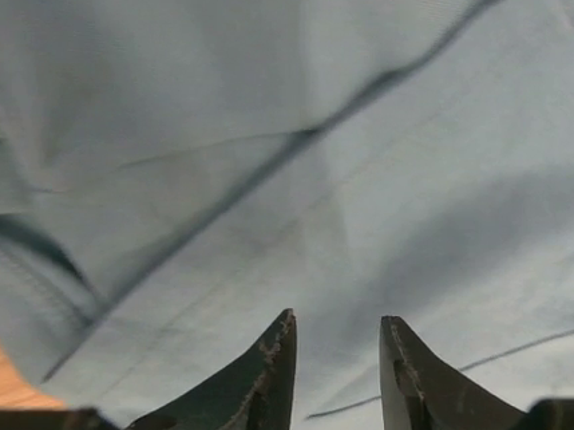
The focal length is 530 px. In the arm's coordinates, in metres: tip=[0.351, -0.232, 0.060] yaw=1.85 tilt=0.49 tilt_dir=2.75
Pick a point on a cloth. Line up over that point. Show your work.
Cloth: pixel (193, 135)
Where the gripper would land: (315, 275)
Error right in the picture ~ -0.031 m
Error up in the picture ~ 0.046 m
Picture right, in the arm's axes = (cos(yaw), sin(yaw)) = (cos(1.85), sin(1.85)) = (-0.276, 0.961)
Picture up, in the arm's axes = (-sin(yaw), cos(yaw)) = (-0.961, -0.276)
Move = error right * picture right + error up * picture up = -0.031 * (-0.276, 0.961) + 0.046 * (-0.961, -0.276) = (-0.036, -0.042) m
Target = tip + move = (0.351, -0.232) + (-0.036, -0.042) = (0.315, -0.274) m
Length of the move = sqrt((-0.036)**2 + (-0.042)**2) = 0.055 m
Lined up to begin with (within 0.02 m)? 0.055 >= 0.02, so no
